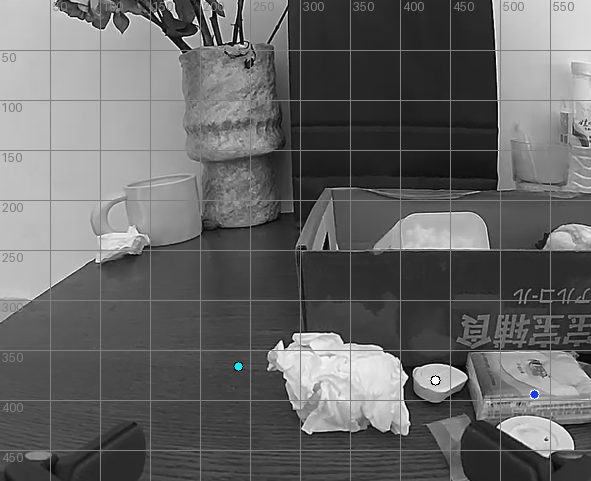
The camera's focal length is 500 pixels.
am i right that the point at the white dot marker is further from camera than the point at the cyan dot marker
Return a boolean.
False
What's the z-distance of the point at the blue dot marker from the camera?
About 21 cm
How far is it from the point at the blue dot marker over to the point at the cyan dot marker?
About 18 cm
